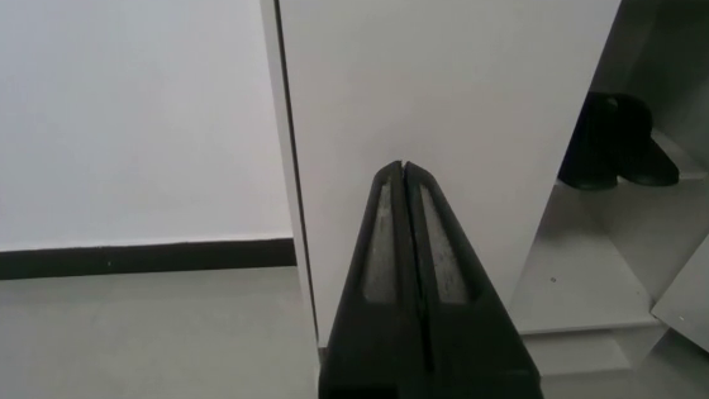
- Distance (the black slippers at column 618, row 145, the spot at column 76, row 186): 838 mm.
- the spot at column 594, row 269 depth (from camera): 654 mm.
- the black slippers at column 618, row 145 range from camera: 517 mm.
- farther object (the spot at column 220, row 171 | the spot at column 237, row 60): The spot at column 220, row 171.
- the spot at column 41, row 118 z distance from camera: 636 mm.
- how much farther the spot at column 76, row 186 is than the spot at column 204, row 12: 167 mm.
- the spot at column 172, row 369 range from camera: 692 mm.
